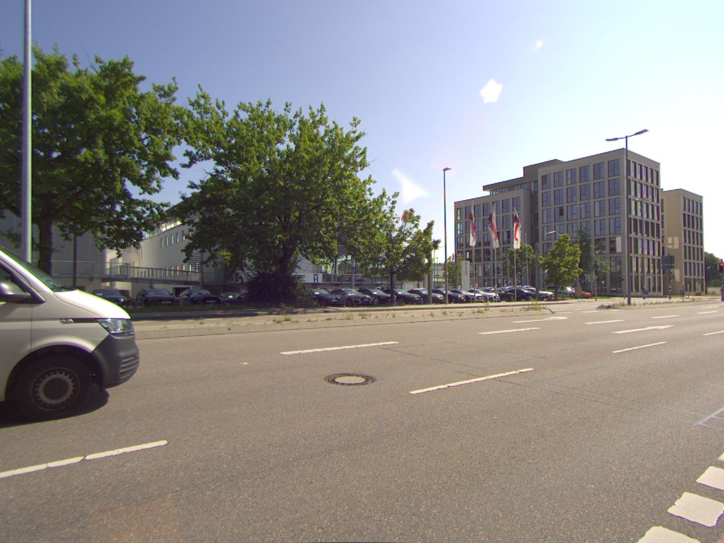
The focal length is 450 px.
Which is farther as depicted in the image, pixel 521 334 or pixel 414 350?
pixel 521 334

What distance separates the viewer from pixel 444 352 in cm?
852

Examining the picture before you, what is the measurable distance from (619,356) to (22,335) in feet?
30.2

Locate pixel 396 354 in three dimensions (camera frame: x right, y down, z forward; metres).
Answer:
(0.66, 1.52, 8.51)

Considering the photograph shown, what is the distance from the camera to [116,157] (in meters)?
17.1

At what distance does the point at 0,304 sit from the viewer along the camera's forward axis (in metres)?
4.42

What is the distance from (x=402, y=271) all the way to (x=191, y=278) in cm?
2316

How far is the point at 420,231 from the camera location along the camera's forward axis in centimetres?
3299

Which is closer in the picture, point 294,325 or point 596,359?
point 596,359

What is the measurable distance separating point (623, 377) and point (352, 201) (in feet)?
64.6

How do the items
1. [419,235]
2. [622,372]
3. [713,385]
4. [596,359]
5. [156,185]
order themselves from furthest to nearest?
[419,235], [156,185], [596,359], [622,372], [713,385]

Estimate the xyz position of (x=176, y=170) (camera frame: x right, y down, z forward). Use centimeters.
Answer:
(-903, -471, 2154)

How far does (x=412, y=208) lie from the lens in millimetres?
33998

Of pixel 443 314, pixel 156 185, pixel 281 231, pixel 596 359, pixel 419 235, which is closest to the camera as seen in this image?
pixel 596 359

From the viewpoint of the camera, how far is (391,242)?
34076mm

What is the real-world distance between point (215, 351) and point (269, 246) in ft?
54.8

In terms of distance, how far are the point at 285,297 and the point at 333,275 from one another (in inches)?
971

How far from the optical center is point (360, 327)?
12.1 meters

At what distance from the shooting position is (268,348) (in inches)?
336

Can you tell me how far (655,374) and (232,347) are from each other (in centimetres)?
728

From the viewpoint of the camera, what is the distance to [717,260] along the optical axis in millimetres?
38904

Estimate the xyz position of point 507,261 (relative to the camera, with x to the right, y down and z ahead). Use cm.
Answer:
(2228, -145, 6855)

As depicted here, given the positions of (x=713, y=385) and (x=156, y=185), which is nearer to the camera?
(x=713, y=385)
